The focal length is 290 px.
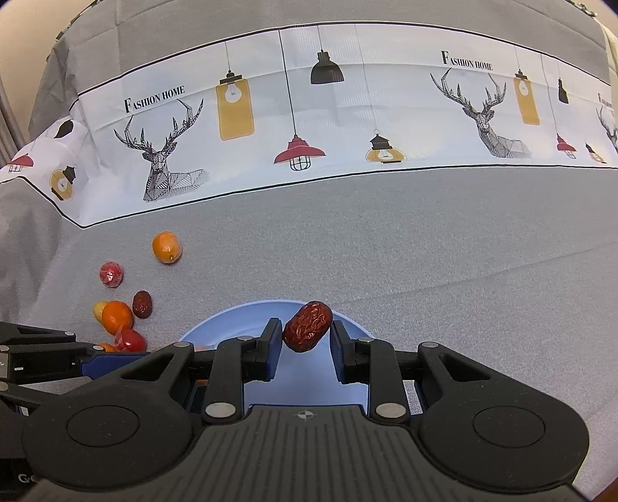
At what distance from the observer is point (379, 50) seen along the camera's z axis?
15.93 inches

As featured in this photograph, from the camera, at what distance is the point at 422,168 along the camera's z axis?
402mm

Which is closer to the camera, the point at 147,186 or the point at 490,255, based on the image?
the point at 490,255

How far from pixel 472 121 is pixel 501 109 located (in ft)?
0.313

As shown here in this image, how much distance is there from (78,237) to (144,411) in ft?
1.642

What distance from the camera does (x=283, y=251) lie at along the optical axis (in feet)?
1.040

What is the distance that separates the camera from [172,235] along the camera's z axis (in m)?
0.323

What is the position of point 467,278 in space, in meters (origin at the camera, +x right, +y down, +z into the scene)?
(0.162, 0.020, 0.261)

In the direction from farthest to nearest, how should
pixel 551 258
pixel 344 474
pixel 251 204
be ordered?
pixel 251 204 → pixel 551 258 → pixel 344 474

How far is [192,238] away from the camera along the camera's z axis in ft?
1.152

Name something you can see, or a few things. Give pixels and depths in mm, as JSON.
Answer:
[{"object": "wrinkled red date", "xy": [308, 326], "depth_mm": 144}]

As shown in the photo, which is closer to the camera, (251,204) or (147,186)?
(251,204)

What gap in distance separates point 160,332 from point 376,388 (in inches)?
10.10

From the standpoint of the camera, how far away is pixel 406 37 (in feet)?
1.287

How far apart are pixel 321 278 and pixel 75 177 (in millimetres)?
503

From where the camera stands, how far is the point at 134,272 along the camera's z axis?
320mm

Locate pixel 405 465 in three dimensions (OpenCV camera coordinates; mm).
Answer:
(17, 36, 38)

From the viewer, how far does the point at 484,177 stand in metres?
0.377
